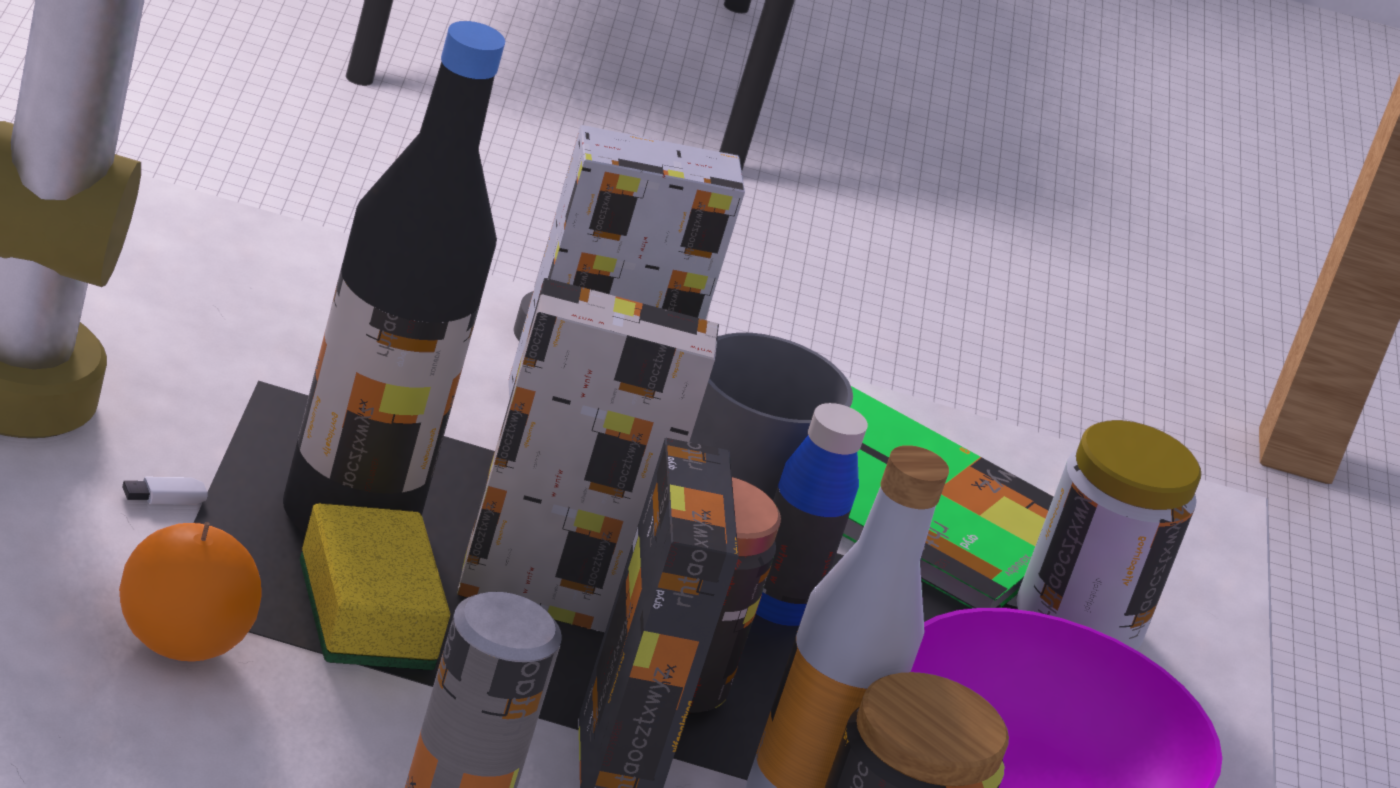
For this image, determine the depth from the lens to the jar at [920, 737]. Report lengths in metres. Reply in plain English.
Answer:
From the lens, the jar at [920, 737] is about 1.97 m away.
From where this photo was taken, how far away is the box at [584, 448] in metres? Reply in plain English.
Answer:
Seen from the camera, the box at [584, 448] lies at a depth of 2.14 m.
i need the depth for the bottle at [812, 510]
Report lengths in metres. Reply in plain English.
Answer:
Seen from the camera, the bottle at [812, 510] lies at a depth of 2.21 m.
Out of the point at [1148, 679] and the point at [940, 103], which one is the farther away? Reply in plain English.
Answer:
Of the point at [1148, 679] and the point at [940, 103], the one with the larger depth is the point at [940, 103].
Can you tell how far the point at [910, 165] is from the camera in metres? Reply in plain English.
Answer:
From the look of it, the point at [910, 165] is 4.21 m from the camera.
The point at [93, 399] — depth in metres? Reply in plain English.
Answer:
From the lens, the point at [93, 399] is about 2.23 m away.
